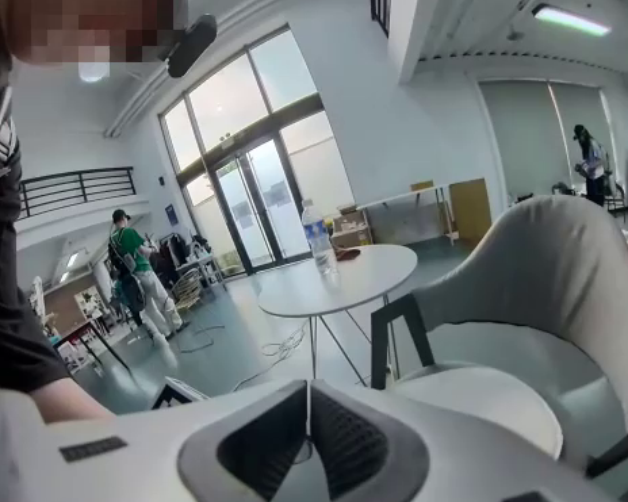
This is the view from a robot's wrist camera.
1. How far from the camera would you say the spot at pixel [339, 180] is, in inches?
It's about 135.0 in away.
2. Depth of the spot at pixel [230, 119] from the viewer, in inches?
It's roughly 139.1 in from the lens.
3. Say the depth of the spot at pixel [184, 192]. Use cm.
About 414.6 cm from the camera.
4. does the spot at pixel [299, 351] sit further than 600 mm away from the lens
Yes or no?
yes
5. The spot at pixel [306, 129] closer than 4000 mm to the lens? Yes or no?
yes
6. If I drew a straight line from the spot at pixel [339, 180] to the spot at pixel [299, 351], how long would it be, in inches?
It's about 113.1 in.
